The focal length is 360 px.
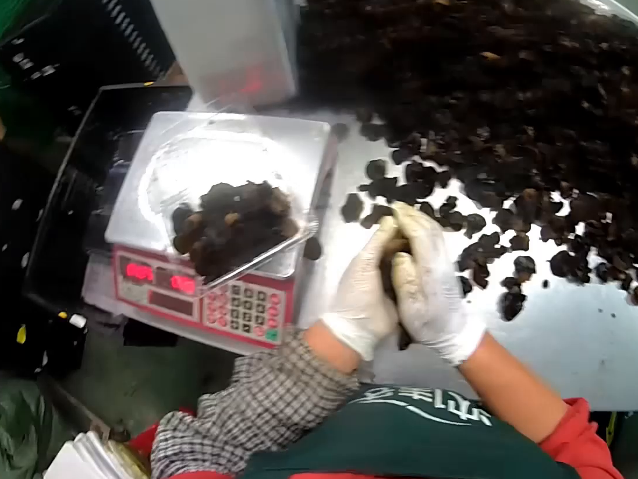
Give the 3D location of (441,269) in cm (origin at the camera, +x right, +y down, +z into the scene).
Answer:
(11.0, 2.7, 30.7)

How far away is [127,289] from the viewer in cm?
49.5

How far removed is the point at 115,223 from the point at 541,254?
0.65 metres

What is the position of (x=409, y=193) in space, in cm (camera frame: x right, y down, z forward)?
(13.7, -7.1, 53.0)

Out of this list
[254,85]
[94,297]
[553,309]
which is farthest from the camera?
[94,297]

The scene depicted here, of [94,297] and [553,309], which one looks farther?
[94,297]

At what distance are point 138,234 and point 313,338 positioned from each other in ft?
0.97

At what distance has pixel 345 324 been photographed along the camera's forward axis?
0.31 metres

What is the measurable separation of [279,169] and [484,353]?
1.047ft

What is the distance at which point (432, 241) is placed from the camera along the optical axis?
1.016 feet

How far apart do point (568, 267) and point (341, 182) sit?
0.39 metres

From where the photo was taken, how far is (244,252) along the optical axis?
1.308 feet

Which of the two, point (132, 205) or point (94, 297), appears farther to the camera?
point (94, 297)

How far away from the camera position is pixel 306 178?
44.5 centimetres

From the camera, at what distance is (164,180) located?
1.525 ft

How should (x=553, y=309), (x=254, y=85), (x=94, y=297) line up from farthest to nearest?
(x=94, y=297), (x=254, y=85), (x=553, y=309)

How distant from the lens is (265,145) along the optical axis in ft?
1.51

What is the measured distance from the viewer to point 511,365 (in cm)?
28.8

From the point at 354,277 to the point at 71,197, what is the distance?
2.880ft

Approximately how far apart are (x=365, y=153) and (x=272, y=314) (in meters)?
0.29

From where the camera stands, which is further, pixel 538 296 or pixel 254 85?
pixel 254 85

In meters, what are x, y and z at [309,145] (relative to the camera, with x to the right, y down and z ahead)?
(-0.014, -0.123, 0.457)

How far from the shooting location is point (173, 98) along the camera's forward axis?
2.724 feet
